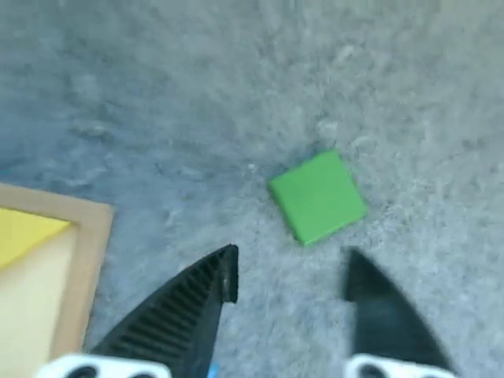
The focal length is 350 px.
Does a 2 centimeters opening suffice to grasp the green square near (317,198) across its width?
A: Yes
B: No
B: No
